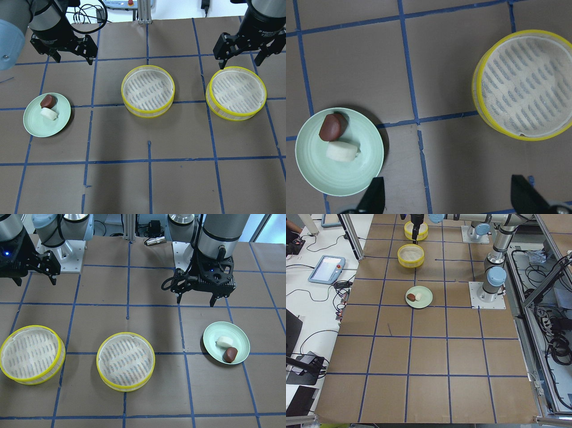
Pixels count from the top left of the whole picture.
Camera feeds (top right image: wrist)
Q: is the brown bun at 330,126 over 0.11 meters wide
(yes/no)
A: No
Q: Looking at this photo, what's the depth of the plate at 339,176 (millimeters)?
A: Around 496 millimeters
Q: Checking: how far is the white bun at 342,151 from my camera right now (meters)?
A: Around 0.462 meters
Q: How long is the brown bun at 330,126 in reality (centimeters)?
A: Around 6.6 centimeters
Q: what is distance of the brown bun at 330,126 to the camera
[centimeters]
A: Around 45.8 centimeters
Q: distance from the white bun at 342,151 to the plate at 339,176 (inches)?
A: Around 3.1 inches
